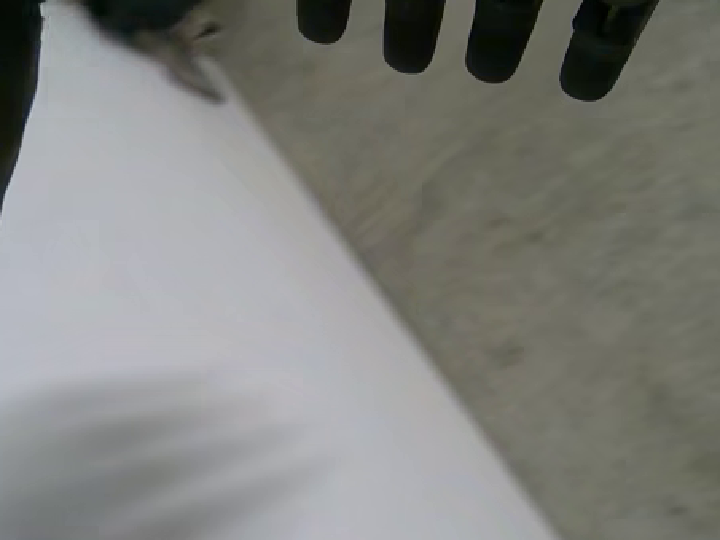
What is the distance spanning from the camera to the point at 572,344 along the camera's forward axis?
63.6cm

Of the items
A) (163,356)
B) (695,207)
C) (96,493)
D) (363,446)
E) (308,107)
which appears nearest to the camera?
(96,493)

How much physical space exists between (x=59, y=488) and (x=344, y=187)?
1.860ft

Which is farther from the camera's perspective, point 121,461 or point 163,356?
point 163,356

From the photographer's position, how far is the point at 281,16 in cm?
81.1

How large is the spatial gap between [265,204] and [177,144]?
109mm

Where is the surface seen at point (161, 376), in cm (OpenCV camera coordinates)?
(-10.3, 5.5, 31.6)

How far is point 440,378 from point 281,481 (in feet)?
1.22

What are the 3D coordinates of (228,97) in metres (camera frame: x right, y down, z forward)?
(-0.169, -0.221, 0.800)

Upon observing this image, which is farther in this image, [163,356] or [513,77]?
[513,77]

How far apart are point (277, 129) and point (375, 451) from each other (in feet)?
1.59

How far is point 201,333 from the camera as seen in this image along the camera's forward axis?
14.62 inches

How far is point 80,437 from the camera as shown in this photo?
9.83 inches

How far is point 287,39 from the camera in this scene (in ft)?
2.64

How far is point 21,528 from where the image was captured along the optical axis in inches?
8.04

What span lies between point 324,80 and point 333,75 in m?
0.01

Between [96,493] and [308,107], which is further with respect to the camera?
[308,107]

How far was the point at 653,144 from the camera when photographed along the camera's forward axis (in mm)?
620

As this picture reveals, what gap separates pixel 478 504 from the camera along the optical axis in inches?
20.79

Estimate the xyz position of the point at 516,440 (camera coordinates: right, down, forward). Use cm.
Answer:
(15.9, 17.4, 65.1)

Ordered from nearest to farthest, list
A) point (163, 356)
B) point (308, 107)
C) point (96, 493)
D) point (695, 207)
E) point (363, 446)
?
point (96, 493), point (163, 356), point (363, 446), point (695, 207), point (308, 107)

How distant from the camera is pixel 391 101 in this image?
2.419 feet

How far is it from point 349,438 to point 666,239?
37.0 cm
